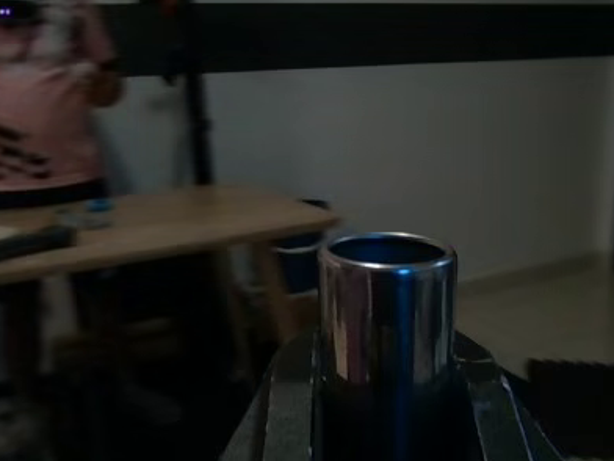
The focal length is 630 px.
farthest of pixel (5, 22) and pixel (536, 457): pixel (5, 22)
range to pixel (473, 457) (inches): 2.9
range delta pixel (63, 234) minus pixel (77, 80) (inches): -15.0
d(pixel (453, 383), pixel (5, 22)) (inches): 58.1
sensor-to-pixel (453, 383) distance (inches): 3.2
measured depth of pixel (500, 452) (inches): 2.7
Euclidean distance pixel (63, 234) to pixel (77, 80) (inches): 20.4
